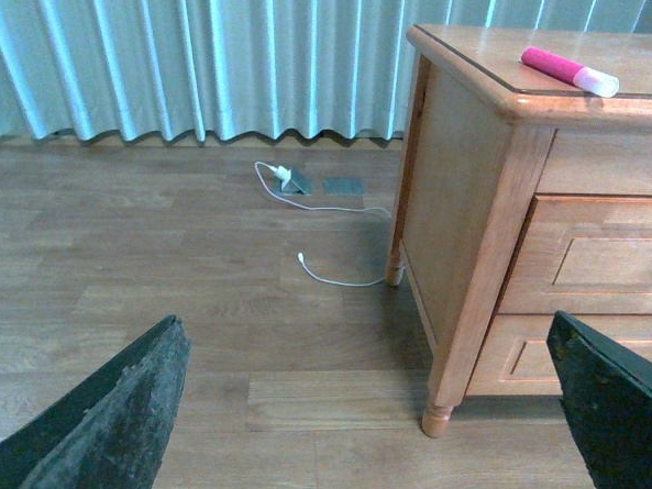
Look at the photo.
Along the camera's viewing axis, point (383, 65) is 1.52 m out.
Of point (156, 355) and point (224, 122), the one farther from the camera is point (224, 122).
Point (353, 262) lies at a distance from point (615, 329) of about 0.60 m.
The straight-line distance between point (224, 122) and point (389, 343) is 1.07 m.
